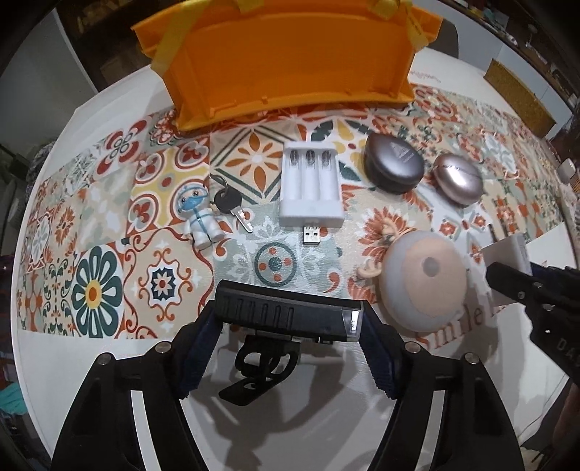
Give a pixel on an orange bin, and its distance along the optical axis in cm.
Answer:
(290, 58), 15.3 cm

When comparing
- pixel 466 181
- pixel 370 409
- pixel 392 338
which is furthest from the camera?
pixel 466 181

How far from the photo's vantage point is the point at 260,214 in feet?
0.56

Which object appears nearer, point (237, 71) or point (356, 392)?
point (356, 392)

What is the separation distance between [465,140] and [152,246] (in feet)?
1.27

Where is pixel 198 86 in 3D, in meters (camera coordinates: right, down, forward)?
(-0.083, -0.149, 0.157)

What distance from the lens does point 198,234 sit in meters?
0.15

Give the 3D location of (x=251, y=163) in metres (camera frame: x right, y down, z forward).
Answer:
(-0.032, -0.075, 0.189)

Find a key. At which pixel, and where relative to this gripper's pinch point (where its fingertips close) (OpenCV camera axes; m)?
(232, 205), offset (-0.043, -0.067, 0.041)

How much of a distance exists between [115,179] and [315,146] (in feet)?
0.75

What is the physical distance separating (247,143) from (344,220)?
0.12 m

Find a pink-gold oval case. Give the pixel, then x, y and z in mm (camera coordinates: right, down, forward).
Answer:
(459,179), at (157, -61, 152)

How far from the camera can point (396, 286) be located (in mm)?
125

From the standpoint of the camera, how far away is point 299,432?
118mm

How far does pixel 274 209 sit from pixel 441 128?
249 millimetres

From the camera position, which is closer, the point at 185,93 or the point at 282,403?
the point at 282,403

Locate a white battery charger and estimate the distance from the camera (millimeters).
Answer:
(311, 188), 172 millimeters

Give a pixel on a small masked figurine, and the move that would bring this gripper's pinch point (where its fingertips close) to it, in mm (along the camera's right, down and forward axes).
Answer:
(198, 214), offset (-65, -58, 22)

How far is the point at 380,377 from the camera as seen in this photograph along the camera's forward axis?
0.07 m

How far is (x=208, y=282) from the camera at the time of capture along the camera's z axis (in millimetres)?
156

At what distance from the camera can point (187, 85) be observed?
15.4cm

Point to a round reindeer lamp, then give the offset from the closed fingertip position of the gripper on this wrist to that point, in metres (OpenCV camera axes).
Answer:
(424, 283), offset (0.085, -0.012, -0.012)

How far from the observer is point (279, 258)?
160 mm
